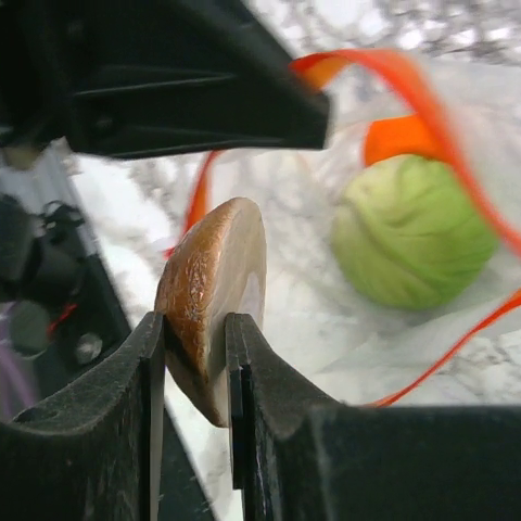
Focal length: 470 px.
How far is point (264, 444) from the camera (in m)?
0.064
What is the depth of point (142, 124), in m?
0.155
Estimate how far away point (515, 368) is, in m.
0.292
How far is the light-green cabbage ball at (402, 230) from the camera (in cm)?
28.7
